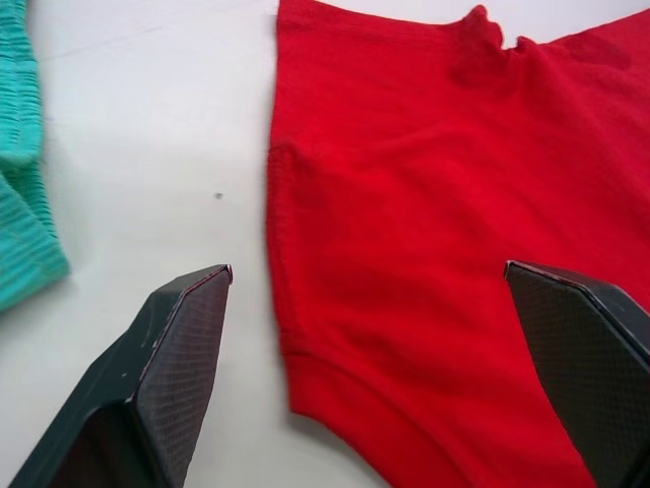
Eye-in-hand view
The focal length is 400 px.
camera to the t-shirt at [427, 203] distance pls
Give it in mm. Just the number.
177
Compared with pixel [548, 63], is pixel [192, 392] farther from the camera?
nope
For this image, is pixel [269, 131] less than 88 mm away from the camera?
nope
Need to know the nearer one: pixel [439, 307] or pixel [266, 175].
pixel [439, 307]
Depth estimate for pixel [560, 114], please. Give it in mm. Just the number.
215
